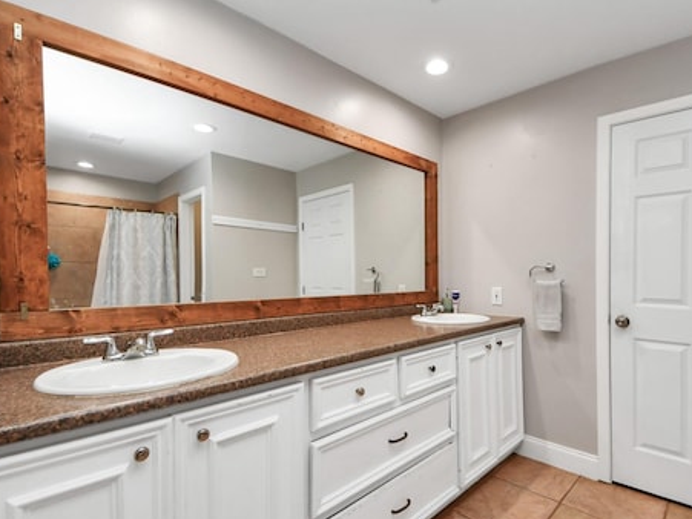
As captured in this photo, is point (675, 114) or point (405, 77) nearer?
point (675, 114)

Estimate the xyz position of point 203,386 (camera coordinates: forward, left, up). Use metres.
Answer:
(1.01, 0.35, -0.32)

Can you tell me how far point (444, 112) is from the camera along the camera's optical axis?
8.92ft

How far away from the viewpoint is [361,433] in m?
1.36

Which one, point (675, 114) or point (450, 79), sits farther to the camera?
point (450, 79)

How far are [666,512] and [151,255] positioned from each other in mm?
2594

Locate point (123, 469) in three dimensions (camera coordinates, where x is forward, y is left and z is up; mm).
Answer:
(919, 490, -475)

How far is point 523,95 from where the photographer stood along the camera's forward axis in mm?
2333

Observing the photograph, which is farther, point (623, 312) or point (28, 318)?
point (623, 312)

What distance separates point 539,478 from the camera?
1.99 m

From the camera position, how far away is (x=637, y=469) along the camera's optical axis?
178 cm

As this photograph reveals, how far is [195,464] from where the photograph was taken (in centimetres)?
101

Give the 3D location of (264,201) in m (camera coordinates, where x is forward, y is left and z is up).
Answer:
(1.96, 0.37, 0.27)

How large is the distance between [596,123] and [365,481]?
7.01 feet

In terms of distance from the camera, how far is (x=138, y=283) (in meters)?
1.57

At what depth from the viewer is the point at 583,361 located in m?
2.01

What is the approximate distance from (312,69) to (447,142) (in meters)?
1.14

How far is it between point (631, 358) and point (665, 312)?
292mm

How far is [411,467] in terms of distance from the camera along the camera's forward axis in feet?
5.00

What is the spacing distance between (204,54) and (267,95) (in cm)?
29

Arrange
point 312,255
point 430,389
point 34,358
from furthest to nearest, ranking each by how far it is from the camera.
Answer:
point 312,255
point 430,389
point 34,358

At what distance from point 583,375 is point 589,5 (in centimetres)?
183

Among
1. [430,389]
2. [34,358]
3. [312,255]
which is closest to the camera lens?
[34,358]
